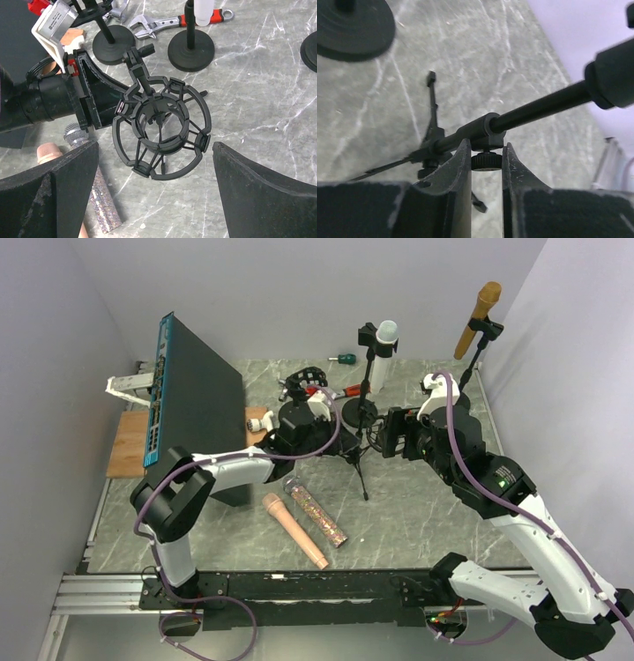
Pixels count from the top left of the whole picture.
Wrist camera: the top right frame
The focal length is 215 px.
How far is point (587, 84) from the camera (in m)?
0.078
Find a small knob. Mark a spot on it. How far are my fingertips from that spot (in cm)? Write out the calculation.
Where the fingertips would meet: pixel (491, 145), depth ≈ 14.9 cm
Small knob: pixel (487, 161), depth ≈ 10.5 cm
Ahead = object depth − fingertip depth = 10.5 − 14.9 = -4.4 cm
Right of the fingertips ≈ 0.0 cm
Down from the fingertips ≈ 0.3 cm
Straight-line distance = √(ahead² + right² + down²) = √((-4.4)² + 0.0² + 0.3²) = 4.4 cm
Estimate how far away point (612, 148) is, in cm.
59.7
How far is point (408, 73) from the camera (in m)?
0.276
